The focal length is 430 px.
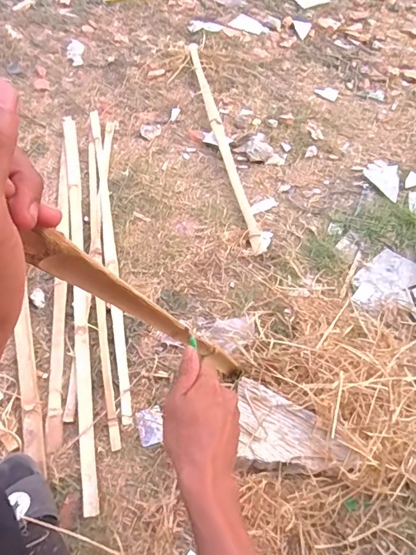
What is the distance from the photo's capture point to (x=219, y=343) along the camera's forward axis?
786 millimetres

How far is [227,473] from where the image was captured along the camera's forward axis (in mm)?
384

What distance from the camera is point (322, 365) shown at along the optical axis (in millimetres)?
735

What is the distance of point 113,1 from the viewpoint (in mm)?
1480

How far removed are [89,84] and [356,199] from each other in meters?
0.828

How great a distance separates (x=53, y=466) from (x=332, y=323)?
0.528m

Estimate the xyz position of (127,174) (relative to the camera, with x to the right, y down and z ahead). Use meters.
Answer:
(-0.197, -0.251, 1.062)

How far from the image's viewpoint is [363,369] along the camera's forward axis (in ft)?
2.372

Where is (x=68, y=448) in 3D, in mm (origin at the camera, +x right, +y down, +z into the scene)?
(-231, 283, 719)

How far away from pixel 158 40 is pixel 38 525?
1.329 m

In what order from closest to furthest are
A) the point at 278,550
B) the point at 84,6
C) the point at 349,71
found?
the point at 278,550, the point at 349,71, the point at 84,6

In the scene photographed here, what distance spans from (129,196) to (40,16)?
839 mm

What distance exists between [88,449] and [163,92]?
3.179 ft

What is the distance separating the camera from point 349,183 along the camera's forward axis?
3.487ft

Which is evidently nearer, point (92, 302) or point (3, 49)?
point (92, 302)

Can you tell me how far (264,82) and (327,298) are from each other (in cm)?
74.7

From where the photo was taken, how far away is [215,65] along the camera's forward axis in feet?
4.254

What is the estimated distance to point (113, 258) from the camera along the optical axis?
3.026 ft

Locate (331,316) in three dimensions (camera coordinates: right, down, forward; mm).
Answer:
(233, 73, 816)

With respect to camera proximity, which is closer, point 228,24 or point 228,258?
point 228,258

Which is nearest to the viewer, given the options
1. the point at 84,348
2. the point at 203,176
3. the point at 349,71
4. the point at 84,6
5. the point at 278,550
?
the point at 278,550

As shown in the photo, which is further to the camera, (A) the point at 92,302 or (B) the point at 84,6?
(B) the point at 84,6

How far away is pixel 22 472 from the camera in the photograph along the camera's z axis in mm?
673
